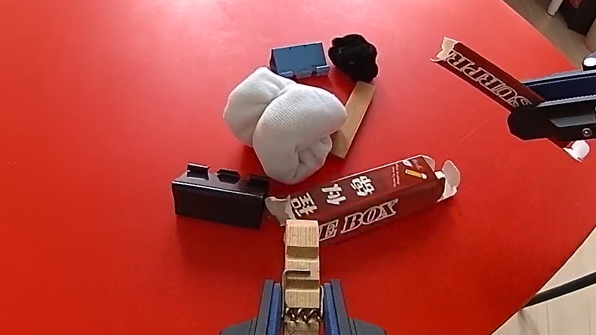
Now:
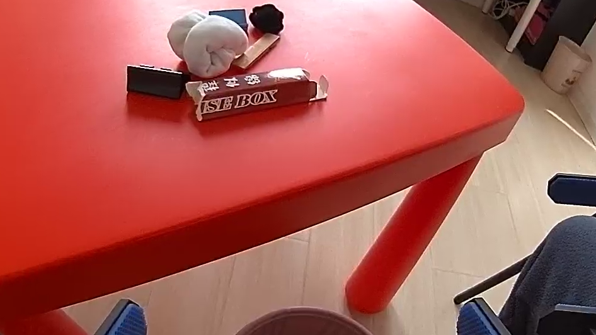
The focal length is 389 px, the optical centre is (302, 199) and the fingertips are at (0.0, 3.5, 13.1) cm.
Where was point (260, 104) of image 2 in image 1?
[375, 221]
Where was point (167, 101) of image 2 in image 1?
[241, 231]
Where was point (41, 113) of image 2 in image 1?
[59, 246]
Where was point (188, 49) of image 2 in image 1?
[264, 145]
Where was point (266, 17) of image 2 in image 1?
[355, 57]
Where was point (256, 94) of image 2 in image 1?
[370, 211]
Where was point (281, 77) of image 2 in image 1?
[401, 176]
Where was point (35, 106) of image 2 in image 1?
[49, 230]
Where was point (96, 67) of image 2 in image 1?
[122, 152]
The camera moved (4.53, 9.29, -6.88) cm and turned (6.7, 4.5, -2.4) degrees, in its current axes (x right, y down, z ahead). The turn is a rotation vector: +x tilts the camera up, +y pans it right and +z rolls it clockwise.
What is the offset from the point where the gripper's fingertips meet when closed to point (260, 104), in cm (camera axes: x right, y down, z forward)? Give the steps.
In image 1: (375, 221)
Lens distortion: small
With the camera's turn undone = (375, 221) rotated by (-6.7, -4.5, 2.4) degrees = (343, 269)
Parallax in y = 269 - 104 = 165 px
Pixels from centre = 269 - 199 = 70 px
Depth = (focal length × move down - pixels from centre × move ahead) / parallax = (389 × 9.29 - 70 × (-6.88)) / 165 = (3613.81 - (-481.6)) / 165 = 4095.41 / 165 = 24.8 cm
Right of the camera ≈ -2.7 cm
Down from the camera ≈ -6.3 cm
Offset = (right, down, depth) - fingertips = (-2.7, -6.3, 24.8) - (0.0, 3.5, 13.1) = (-2.7, -9.8, 11.7) cm
Between the fingers? no
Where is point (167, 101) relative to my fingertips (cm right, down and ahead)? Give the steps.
In image 1: (241, 231)
Lens distortion: small
With the camera's turn undone = (241, 231) rotated by (-6.7, -4.5, 2.4) degrees = (206, 275)
Parallax in y = 275 - 101 = 174 px
Pixels from centre = 275 - 199 = 76 px
Depth = (focal length × move down - pixels from centre × move ahead) / parallax = (389 × 9.29 - 76 × (-6.88)) / 174 = (3613.81 - (-522.88)) / 174 = 4136.69 / 174 = 23.8 cm
Right of the camera ≈ -8.8 cm
Down from the camera ≈ -6.4 cm
Offset = (right, down, depth) - fingertips = (-8.8, -6.4, 23.8) - (0.0, 3.5, 13.1) = (-8.8, -9.9, 10.7) cm
Between the fingers? no
